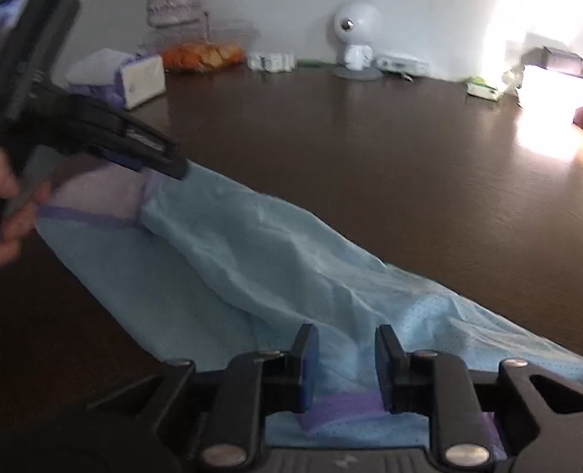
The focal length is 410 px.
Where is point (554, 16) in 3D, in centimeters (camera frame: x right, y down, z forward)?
(39.2, -34.4, 47.5)

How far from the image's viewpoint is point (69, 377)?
0.20 meters

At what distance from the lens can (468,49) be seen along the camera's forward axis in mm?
597

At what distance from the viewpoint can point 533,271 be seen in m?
0.23

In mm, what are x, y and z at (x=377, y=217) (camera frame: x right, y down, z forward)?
(63, -14, 298)

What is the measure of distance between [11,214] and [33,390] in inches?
3.88

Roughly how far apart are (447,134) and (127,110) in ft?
1.51

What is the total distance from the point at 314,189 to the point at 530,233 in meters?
0.17

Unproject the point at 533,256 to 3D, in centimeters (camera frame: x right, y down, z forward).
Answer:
(16.3, 1.4, 24.7)

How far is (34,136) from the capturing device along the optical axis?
20.2 cm

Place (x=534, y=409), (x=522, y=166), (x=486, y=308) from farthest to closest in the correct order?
1. (x=522, y=166)
2. (x=486, y=308)
3. (x=534, y=409)

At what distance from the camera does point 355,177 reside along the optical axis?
1.153ft

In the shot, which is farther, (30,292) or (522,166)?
(522,166)

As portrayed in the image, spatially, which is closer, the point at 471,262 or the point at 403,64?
the point at 471,262

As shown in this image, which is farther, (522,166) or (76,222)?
(522,166)

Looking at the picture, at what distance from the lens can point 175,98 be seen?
615 millimetres

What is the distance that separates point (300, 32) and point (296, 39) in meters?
0.02

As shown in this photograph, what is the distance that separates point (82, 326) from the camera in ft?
0.74

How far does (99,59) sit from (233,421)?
0.65 meters

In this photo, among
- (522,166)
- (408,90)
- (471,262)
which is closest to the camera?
(471,262)

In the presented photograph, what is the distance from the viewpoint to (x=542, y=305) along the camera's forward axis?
210mm

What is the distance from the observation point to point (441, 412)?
66 mm

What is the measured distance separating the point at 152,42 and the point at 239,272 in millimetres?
772
